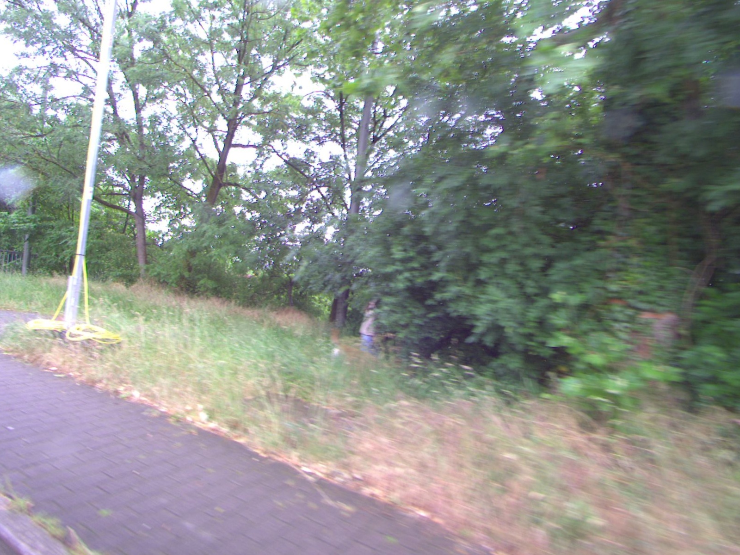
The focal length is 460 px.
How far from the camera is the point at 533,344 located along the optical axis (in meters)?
4.09

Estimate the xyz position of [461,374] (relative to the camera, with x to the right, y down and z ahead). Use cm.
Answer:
(113, 116, 572)

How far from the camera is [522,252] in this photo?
14.0 feet

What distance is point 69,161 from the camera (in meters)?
13.6

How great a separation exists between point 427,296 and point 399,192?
4.69 ft

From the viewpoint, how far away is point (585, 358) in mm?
3649

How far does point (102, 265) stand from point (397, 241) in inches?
573

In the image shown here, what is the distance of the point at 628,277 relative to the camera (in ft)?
13.3

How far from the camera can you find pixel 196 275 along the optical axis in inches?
638

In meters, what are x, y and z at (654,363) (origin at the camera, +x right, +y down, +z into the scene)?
(2.06, 0.60, 3.43)

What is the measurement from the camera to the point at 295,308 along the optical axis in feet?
49.1

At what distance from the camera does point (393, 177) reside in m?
4.74

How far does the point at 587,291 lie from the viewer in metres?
4.00

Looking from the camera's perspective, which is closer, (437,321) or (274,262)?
(437,321)

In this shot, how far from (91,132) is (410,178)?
14.0ft

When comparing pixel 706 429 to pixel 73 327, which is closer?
pixel 706 429

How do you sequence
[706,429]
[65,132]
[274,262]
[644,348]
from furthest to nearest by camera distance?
[274,262], [65,132], [644,348], [706,429]

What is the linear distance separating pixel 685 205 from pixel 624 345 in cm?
122

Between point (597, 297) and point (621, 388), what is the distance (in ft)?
3.35

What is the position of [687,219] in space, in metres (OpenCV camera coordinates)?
(2.62, -0.46, 3.94)

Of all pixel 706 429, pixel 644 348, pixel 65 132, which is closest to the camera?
pixel 706 429

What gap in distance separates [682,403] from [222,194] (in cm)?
1630

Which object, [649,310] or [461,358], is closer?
[649,310]
